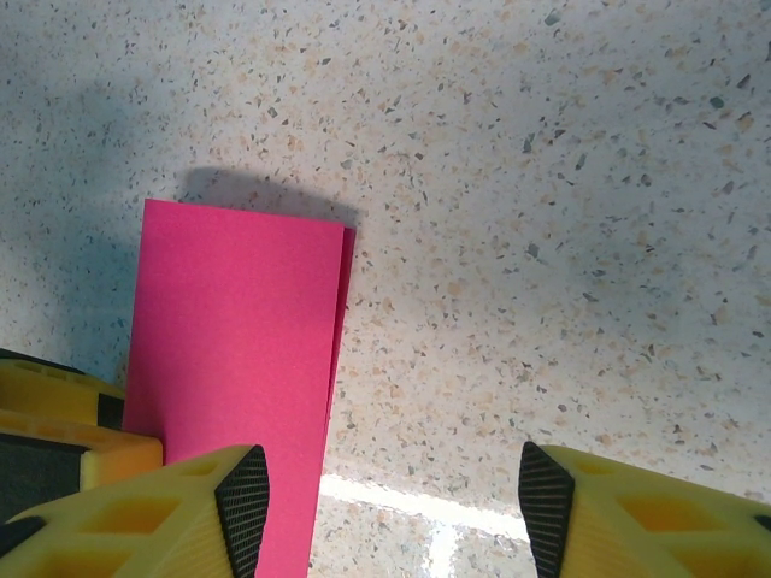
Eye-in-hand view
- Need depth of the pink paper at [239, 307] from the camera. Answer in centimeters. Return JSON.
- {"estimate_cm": 17.3}
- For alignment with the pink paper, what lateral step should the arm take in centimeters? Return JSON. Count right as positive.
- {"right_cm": -5.6}
